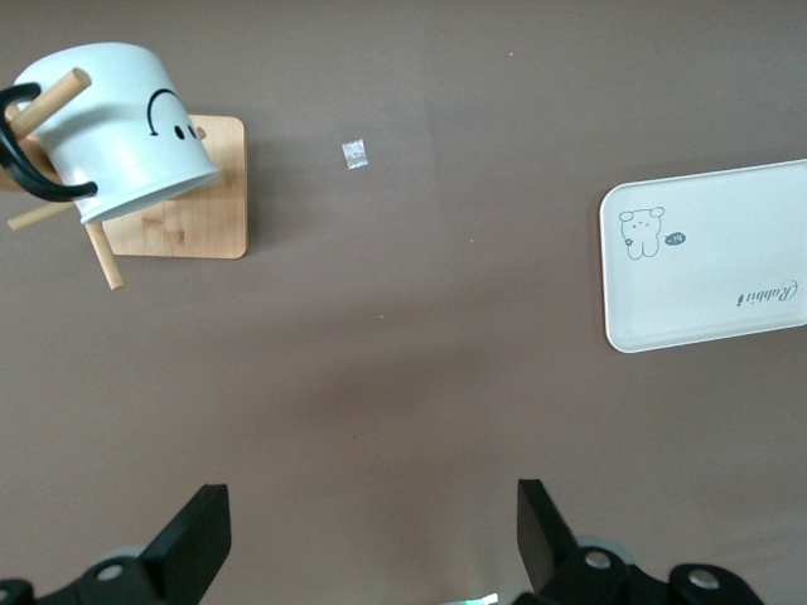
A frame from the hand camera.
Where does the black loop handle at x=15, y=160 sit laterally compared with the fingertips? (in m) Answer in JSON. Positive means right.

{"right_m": -0.199}

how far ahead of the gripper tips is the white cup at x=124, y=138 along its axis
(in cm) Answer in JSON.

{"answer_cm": 13.8}

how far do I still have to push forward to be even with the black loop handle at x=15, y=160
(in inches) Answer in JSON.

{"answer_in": 4.2}

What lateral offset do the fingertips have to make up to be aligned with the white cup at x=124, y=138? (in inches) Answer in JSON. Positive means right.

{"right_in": -6.3}

